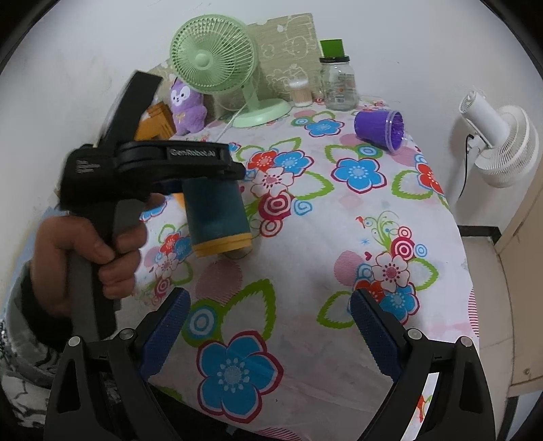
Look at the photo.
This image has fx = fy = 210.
Could you figure out which of point [123, 161] and point [413, 214] is farther away? Tell me briefly.
Point [413, 214] sits farther back.
does point [173, 86] exceed 0.35 metres in distance from the camera
(yes/no)
Yes
Nearer to camera: point [431, 160], or point [240, 61]? Tell me briefly.
The closer one is point [240, 61].
How far away does point [442, 301] sit from the point where this was shot in m? Tell me briefly.
Roughly 0.141 metres from the viewpoint.
Could you estimate how far point [194, 213] is from the camera in m? Tell me briefly.
Approximately 0.202 metres.
